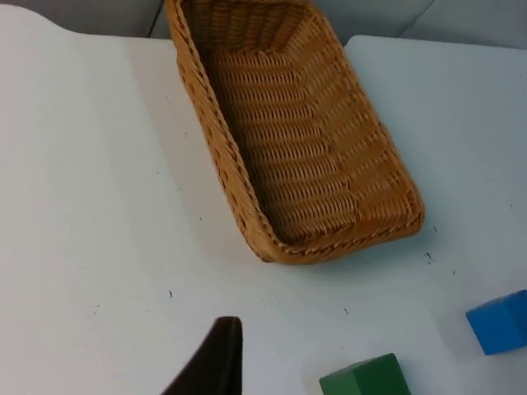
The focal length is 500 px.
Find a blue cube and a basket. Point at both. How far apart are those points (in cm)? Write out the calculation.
Blue cube: at (501, 322), depth ≈ 53.0 cm
Basket: at (296, 140), depth ≈ 55.5 cm
Offset across the image ≈ 28.7 cm
Depth offset = 55.5 - 53.0 = 2.5 cm
Total distance = √(offset across the image² + depth offset²) = √(28.7² + 2.5²) = 28.8 cm
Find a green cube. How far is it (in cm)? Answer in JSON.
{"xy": [366, 379], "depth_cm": 40.6}
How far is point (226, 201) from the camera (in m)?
0.486
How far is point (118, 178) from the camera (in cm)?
44.4
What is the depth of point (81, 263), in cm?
39.6
